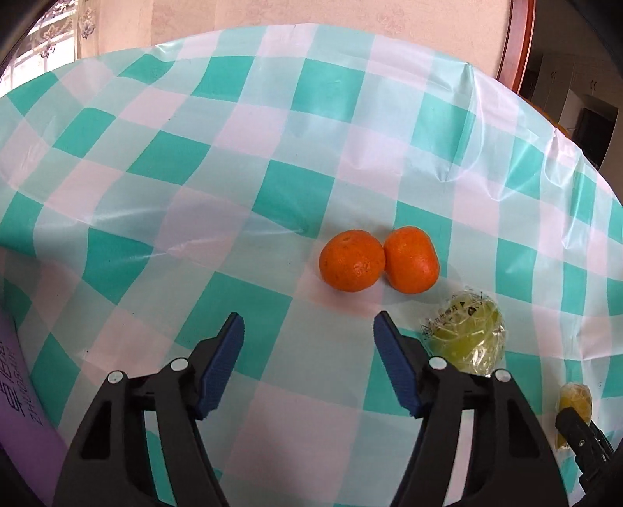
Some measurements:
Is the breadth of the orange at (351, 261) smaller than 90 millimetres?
Yep.

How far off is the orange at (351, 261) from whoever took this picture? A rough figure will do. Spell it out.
One hundred forty millimetres.

